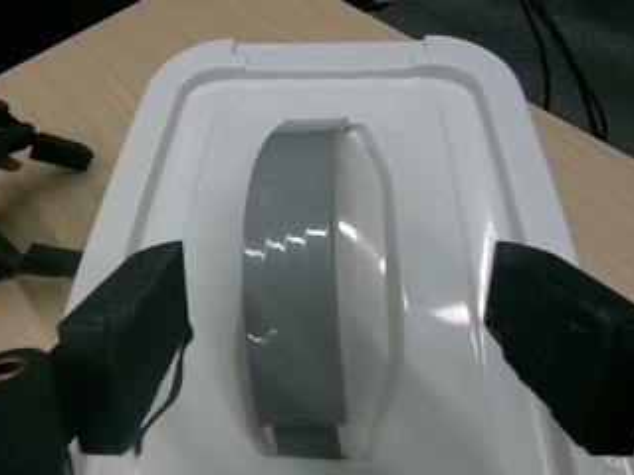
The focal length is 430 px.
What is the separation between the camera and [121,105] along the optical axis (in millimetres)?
376

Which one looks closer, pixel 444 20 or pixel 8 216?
pixel 8 216

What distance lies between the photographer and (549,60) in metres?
1.342

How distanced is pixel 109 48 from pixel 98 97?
0.236ft

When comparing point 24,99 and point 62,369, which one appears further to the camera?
point 24,99

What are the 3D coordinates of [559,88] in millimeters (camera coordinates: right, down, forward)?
(709, -438, 1281)

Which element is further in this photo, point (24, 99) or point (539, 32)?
point (539, 32)

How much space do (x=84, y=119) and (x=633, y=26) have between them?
1.697 metres

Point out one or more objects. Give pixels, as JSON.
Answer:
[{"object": "grey handle", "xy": [298, 287]}, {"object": "white lid", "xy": [476, 179]}]

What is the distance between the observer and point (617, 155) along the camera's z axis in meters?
0.338

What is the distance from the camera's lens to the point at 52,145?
310 mm

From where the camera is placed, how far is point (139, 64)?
40.4 centimetres

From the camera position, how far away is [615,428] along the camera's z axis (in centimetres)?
6.9

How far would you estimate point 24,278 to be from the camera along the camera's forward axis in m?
0.294

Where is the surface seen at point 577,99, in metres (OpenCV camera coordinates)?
(0.746, -0.395, 1.256)

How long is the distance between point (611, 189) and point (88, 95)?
44.0cm

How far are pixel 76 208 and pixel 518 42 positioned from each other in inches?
57.87

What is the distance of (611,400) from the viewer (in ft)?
0.221
